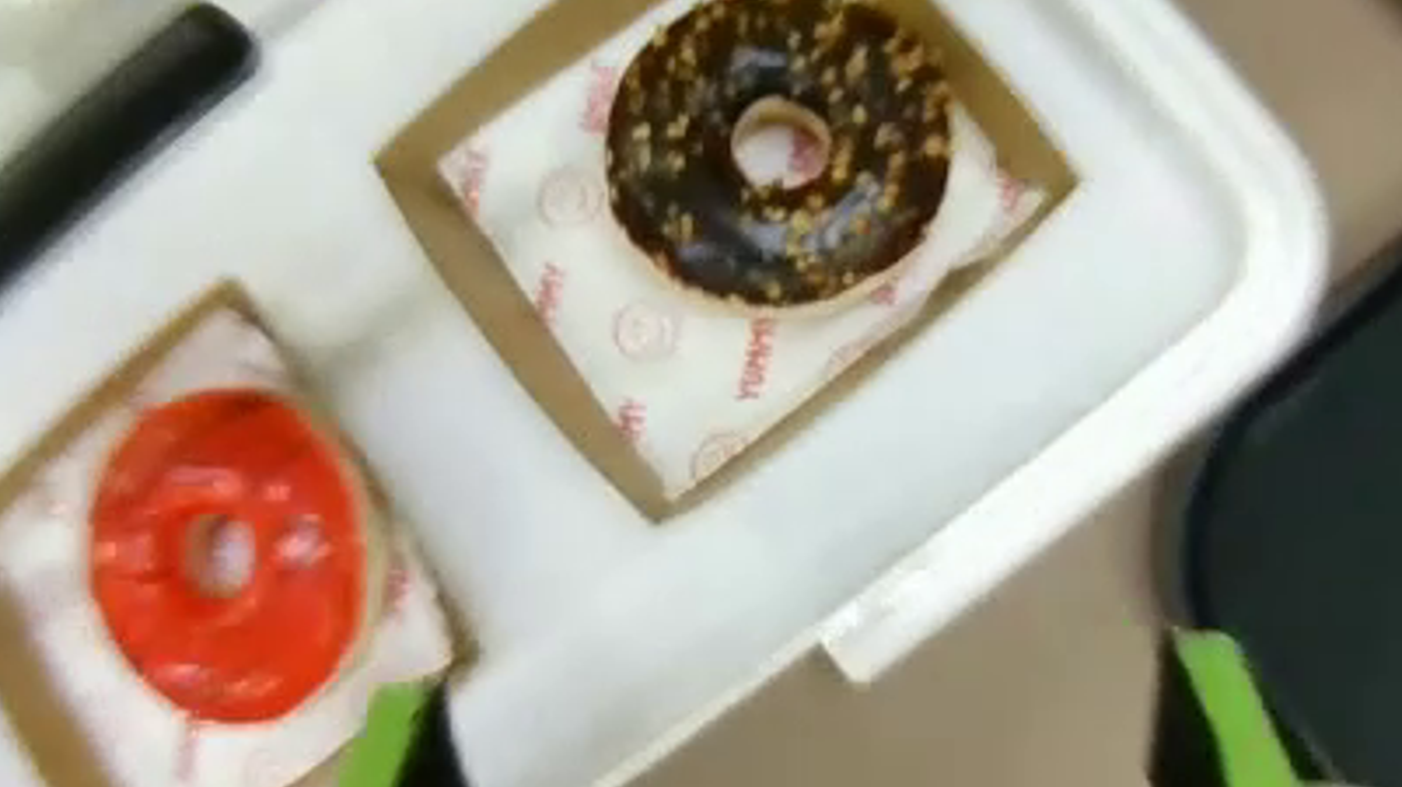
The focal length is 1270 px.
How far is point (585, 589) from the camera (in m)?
0.342
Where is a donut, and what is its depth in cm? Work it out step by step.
Position in the image: (816, 61)
Edges: (606, 146), (949, 146)
Span in pixels = 949 - 606 = 343 px
Actual span ≈ 9.0 cm
Distance from the camera = focal length × actual span / span in pixels = 1270 × 9.0 / 343 = 33.3 cm
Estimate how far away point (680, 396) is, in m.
0.346
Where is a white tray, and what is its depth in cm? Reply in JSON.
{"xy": [1172, 274], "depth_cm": 33.2}
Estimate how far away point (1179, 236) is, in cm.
33.3
